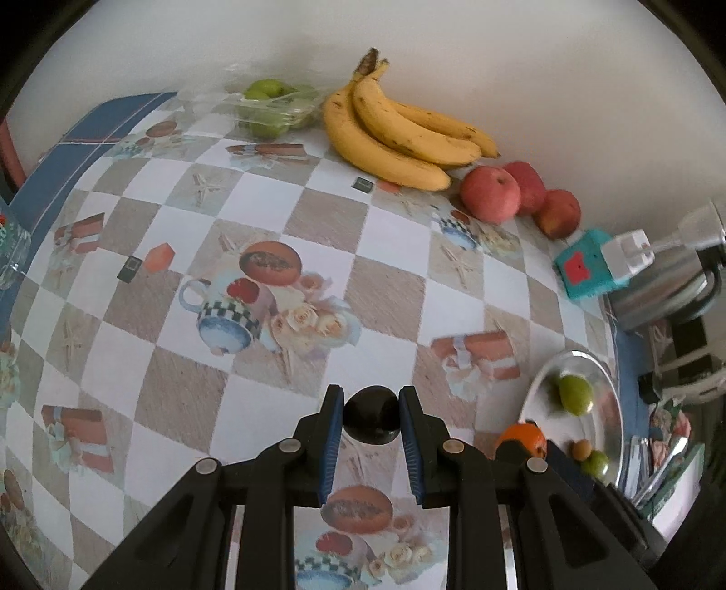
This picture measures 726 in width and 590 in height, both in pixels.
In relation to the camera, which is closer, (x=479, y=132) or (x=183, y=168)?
(x=183, y=168)

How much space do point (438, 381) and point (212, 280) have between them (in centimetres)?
19.7

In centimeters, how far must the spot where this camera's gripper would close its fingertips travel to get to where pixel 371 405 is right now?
1.6

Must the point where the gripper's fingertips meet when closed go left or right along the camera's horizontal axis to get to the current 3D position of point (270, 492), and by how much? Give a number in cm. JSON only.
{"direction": "left", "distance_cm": 2.4}

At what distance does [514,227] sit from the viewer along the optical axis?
32.2 centimetres

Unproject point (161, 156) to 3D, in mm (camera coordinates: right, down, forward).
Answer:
(-238, -188, 213)

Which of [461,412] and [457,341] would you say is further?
[457,341]

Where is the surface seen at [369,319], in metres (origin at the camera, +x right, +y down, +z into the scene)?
(0.001, 0.000, 0.218)

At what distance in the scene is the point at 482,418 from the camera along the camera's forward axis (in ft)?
0.71

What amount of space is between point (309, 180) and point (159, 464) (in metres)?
0.28

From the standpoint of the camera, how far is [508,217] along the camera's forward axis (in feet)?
0.92

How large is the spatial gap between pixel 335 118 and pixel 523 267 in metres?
0.28

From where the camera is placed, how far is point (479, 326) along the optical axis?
0.24m

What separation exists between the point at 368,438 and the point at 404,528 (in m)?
0.12

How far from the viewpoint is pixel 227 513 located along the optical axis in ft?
0.19

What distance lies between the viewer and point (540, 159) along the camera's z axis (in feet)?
1.04

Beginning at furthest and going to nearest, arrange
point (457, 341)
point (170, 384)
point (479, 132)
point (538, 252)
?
point (538, 252) > point (479, 132) > point (457, 341) > point (170, 384)

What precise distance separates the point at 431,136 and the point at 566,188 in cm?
28.8

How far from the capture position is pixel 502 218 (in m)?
0.28

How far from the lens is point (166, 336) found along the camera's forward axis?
0.555 ft

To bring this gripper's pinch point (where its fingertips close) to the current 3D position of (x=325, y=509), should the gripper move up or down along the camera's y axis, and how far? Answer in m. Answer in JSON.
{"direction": "down", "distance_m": 0.097}

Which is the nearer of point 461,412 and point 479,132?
point 461,412

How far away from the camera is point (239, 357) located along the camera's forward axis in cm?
18.2

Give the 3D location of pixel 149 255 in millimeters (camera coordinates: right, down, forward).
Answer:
(-189, -56, 183)

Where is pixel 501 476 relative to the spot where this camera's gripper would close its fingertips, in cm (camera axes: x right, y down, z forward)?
(3.9, 1.1, -6.5)

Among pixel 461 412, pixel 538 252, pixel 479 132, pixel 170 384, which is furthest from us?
pixel 538 252

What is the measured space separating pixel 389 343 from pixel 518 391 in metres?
0.14
